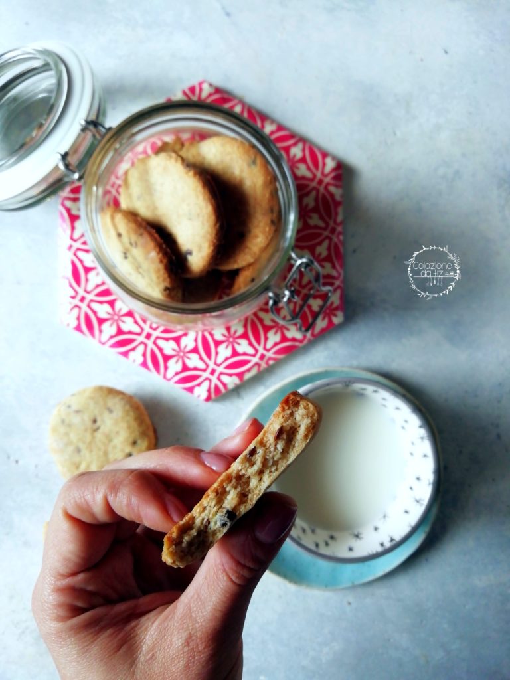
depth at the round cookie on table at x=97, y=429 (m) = 0.573
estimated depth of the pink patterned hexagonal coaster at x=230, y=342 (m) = 0.570
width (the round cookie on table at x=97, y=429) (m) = 0.063
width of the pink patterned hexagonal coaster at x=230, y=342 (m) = 0.173
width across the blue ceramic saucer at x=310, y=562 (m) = 0.131
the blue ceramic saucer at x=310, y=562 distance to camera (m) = 0.563
